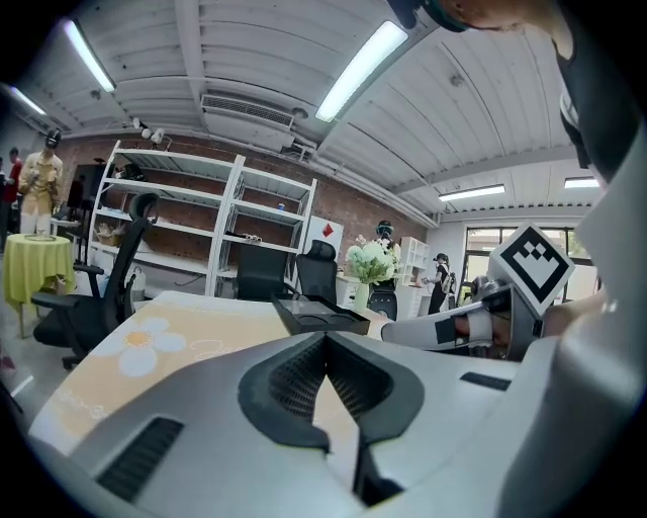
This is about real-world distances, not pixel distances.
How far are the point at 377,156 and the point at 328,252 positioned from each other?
2.048 meters

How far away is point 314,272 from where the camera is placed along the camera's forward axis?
4.690ft

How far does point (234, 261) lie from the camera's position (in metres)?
2.118

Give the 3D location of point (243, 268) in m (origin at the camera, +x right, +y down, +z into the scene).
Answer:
(-0.750, 0.094, 1.327)

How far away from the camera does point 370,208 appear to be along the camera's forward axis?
311.6 cm

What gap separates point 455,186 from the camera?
231.6 cm

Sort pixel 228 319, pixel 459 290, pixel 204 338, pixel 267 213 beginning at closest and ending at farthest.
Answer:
pixel 204 338
pixel 228 319
pixel 267 213
pixel 459 290

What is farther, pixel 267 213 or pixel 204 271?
pixel 267 213

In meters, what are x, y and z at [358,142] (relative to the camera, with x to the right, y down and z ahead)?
(0.546, -1.832, 2.027)

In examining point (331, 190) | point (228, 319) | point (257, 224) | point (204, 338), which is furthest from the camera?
point (331, 190)

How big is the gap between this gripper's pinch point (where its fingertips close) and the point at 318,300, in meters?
0.567

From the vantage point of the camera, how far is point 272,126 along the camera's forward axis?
5.388ft

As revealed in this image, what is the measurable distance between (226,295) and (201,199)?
4.471ft

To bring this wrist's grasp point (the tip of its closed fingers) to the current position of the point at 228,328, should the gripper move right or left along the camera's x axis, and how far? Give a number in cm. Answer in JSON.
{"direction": "left", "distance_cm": 22.0}

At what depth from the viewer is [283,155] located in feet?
7.142

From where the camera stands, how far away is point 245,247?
4.524ft

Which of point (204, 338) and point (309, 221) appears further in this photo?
point (309, 221)

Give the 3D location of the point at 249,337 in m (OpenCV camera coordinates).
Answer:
(-0.157, 0.167, 0.284)

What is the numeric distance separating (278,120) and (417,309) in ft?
13.949

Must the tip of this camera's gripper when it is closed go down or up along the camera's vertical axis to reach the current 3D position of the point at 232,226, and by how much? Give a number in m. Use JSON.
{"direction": "up", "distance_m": 0.514}

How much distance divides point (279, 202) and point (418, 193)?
9.932 feet

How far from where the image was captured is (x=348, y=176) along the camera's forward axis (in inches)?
97.81

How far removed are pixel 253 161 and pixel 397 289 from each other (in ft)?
12.449

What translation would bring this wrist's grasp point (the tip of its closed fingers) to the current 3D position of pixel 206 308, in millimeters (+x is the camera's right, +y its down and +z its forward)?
(-325, 81, 235)

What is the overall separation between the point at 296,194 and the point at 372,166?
1591 mm

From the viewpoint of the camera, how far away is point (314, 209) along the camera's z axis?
103.58 inches

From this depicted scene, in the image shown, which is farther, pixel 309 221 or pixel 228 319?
pixel 309 221
